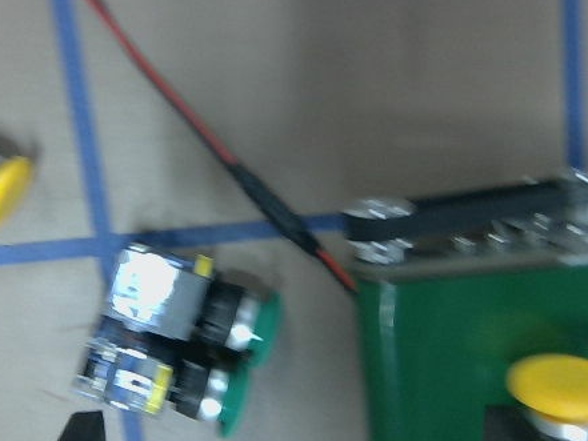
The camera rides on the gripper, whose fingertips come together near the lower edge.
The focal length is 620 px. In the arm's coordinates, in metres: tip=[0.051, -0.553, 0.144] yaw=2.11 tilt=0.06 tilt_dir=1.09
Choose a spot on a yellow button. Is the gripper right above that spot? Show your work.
Yellow button: pixel (567, 388)
Where the gripper would land: (256, 268)
Offset right in the picture ≈ 0.113 m
Offset up in the picture ≈ -0.026 m
Picture right, in the arm's axes = (cos(yaw), sin(yaw)) = (cos(2.11), sin(2.11)) = (-0.513, 0.858)
Picture up, in the arm's axes = (-sin(yaw), cos(yaw)) = (-0.858, -0.513)
Move = offset right × picture right + offset up × picture up = 0.113 × (-0.513, 0.858) + (-0.026) × (-0.858, -0.513) = (-0.036, 0.110) m
Target = tip + move = (0.051, -0.553) + (-0.036, 0.110) = (0.015, -0.443) m
Length of the move = √((-0.036)² + 0.110²) = 0.116 m
Lined up (within 0.02 m)? 0.116 ≥ 0.02, so no
